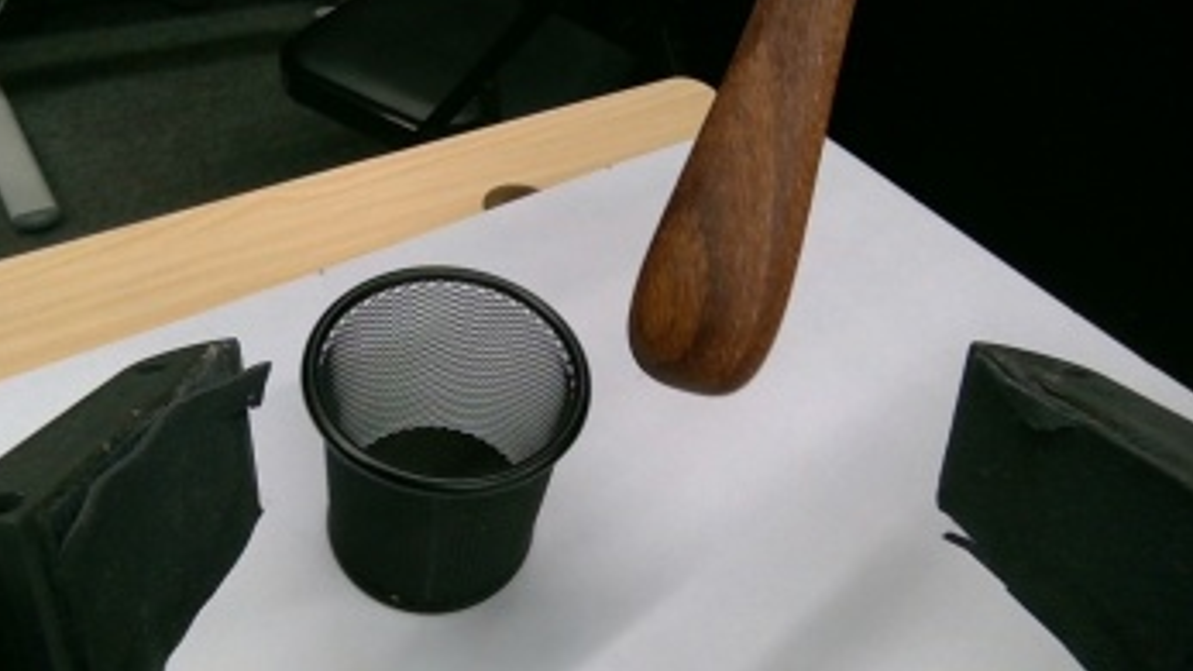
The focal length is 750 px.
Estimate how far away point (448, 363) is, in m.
0.292
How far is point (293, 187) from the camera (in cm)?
45.2
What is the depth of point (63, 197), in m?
1.273
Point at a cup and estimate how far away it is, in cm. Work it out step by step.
Position in the image: (445, 373)
Edge pixels: (425, 266), (484, 601)
Size in the image = sqrt((484 - 425)^2 + (601 - 266)^2) = 340 px
Physical size ≈ 12.6 cm
Distance from the camera = focal length * physical size / size in the image = 750 * 12.6 / 340 = 27.8 cm
